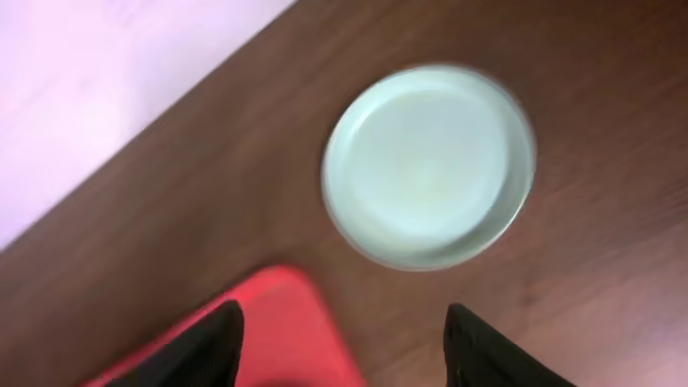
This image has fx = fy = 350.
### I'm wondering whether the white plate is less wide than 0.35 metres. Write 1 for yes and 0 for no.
1

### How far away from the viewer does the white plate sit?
0.332 metres.

